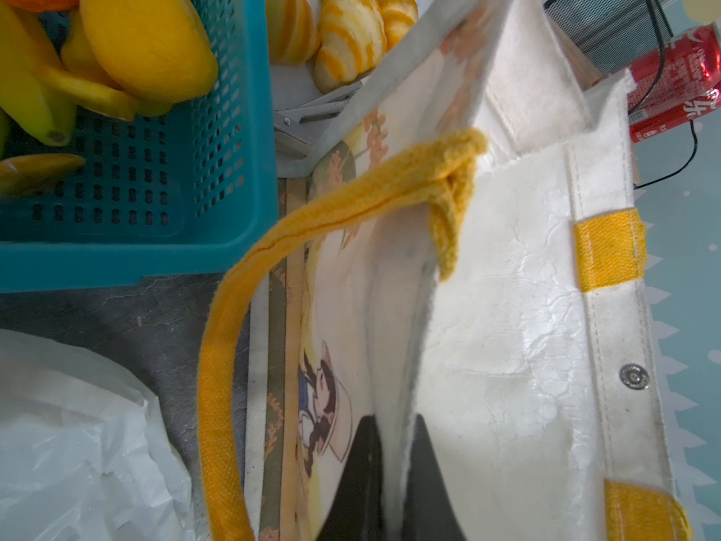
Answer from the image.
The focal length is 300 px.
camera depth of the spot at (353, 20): 321 mm.
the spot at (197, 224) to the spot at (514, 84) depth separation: 91 mm.
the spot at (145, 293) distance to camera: 232 mm.
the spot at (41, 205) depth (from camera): 211 mm.
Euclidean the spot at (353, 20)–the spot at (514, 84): 256 mm.
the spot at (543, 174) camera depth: 187 mm.
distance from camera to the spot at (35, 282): 128 mm.
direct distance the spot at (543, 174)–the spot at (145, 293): 286 mm.
